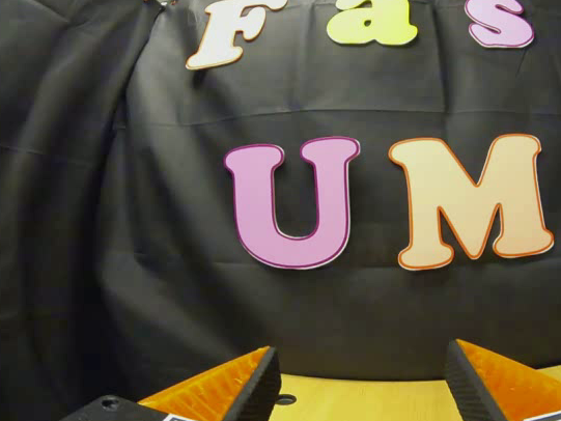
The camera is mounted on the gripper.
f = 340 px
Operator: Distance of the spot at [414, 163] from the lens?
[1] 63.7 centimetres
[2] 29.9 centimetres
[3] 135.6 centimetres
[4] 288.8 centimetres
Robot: 1
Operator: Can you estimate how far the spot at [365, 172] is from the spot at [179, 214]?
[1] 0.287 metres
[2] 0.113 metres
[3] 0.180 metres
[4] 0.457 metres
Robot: 4
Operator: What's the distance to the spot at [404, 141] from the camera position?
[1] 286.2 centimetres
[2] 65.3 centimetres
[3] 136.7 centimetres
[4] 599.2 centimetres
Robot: 2
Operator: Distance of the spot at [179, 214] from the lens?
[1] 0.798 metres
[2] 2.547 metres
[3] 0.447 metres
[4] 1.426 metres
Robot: 1
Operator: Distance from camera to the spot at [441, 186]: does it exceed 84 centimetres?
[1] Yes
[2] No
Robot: 2
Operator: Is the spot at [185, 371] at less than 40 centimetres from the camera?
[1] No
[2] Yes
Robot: 1
